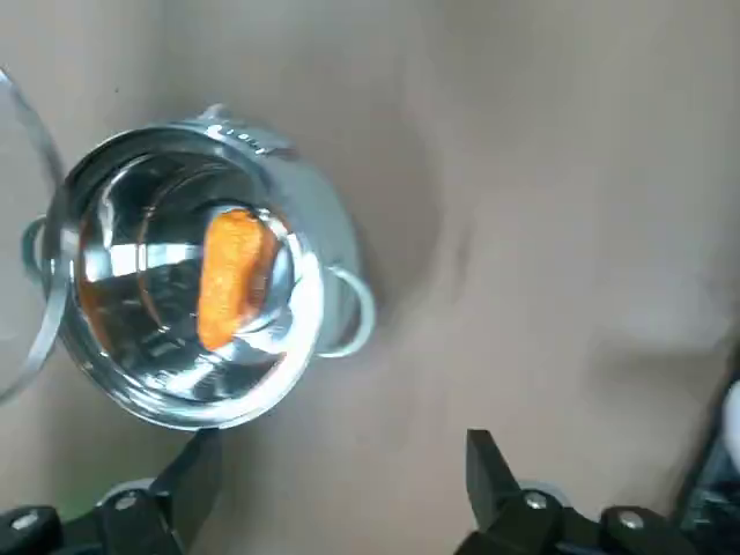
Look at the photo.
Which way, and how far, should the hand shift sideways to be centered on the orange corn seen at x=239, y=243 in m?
left by 0.109
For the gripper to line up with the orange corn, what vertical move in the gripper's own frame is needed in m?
up by 0.058
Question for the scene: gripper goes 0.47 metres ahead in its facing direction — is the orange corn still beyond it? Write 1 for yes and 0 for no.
0
